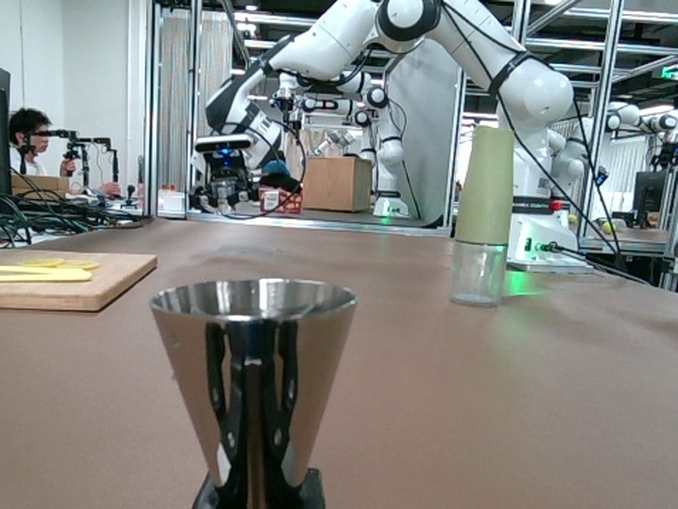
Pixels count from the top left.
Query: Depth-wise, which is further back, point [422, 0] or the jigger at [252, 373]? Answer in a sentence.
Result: Between point [422, 0] and the jigger at [252, 373], the object deeper in the scene is point [422, 0].
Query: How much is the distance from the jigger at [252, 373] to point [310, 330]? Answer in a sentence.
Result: Between the jigger at [252, 373] and point [310, 330], the distance is 0.5 inches.
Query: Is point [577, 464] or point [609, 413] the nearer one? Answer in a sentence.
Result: Out of point [577, 464] and point [609, 413], closest to the camera is point [577, 464].
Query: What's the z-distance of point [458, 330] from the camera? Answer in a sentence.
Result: In camera coordinates, point [458, 330] has a depth of 23.6 inches.
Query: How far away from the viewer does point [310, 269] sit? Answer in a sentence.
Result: The distance between the camera and point [310, 269] comes out to 38.2 inches.
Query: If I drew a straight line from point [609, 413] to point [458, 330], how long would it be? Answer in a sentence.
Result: Point [609, 413] and point [458, 330] sit about 8.8 inches from each other.
